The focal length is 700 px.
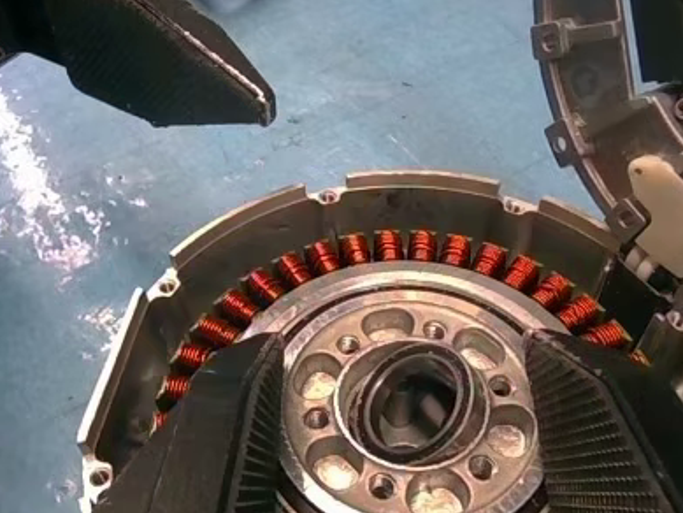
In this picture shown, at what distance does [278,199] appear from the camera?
128 millimetres

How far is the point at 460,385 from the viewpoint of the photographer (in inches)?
4.28

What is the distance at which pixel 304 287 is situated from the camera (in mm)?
121

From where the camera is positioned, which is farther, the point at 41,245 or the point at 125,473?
the point at 41,245

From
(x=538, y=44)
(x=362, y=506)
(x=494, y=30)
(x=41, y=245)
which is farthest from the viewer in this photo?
(x=494, y=30)

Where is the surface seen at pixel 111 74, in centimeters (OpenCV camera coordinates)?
(-4.4, -3.4, 13.2)

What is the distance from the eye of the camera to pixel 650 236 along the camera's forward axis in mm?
111

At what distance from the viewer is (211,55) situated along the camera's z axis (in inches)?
4.52

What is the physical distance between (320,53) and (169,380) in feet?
0.479

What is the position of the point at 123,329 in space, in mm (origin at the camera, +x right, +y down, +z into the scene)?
(-34, 11, 107)

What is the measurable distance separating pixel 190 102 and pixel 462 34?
0.430ft

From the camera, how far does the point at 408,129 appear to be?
19.7 cm

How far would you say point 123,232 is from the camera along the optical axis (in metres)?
0.175

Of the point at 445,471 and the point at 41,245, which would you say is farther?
the point at 41,245

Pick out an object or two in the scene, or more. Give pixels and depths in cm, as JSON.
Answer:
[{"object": "spoked rotor", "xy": [409, 475], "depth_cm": 9.9}]

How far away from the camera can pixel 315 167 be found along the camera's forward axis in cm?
18.7

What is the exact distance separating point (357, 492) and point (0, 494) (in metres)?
0.074

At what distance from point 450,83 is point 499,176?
4.3cm
